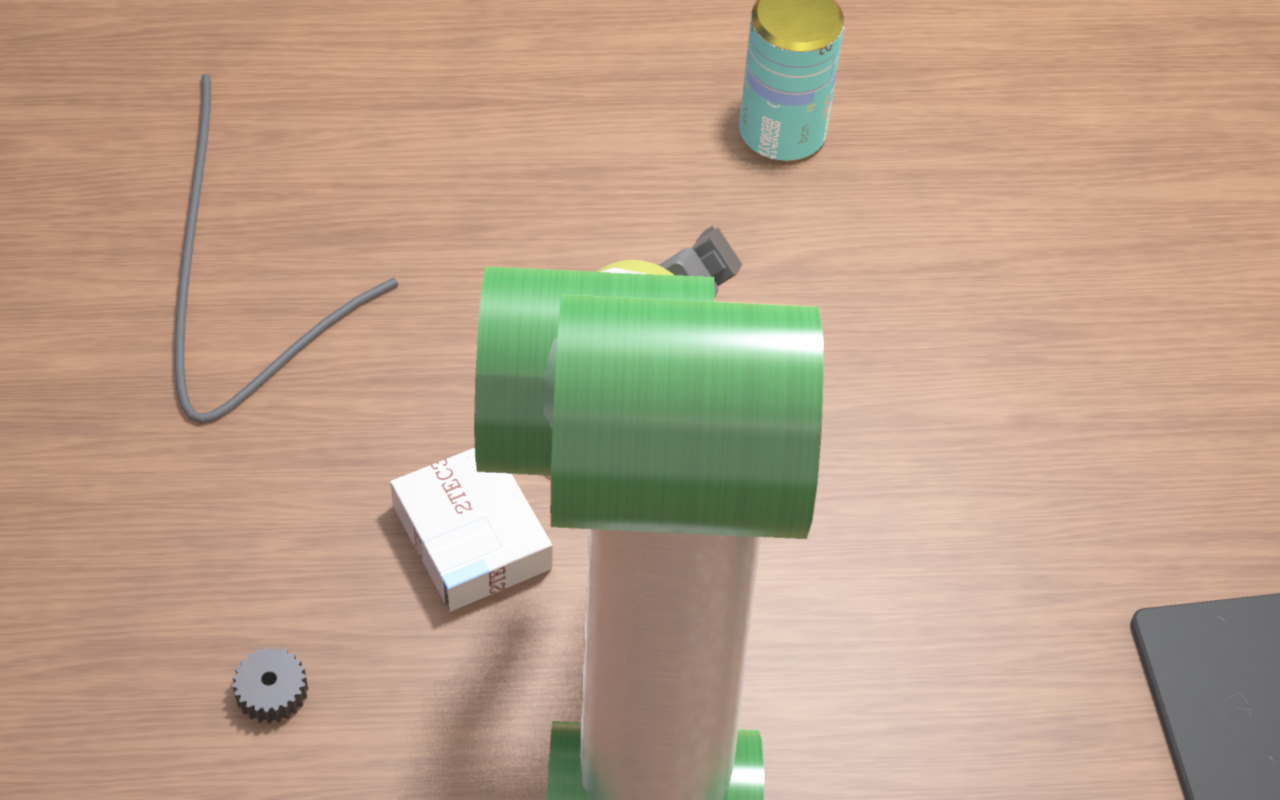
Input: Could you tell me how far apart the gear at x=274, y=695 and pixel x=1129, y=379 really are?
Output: 0.62 metres
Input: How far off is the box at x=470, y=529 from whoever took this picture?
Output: 1.34 metres
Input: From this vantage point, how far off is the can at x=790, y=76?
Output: 1.50 metres
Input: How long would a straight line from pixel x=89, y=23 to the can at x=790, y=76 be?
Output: 0.55 metres
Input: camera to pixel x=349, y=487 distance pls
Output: 1.39 metres
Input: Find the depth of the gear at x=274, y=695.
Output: 1.28 metres
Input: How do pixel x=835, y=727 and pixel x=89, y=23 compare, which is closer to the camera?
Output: Pixel x=835, y=727
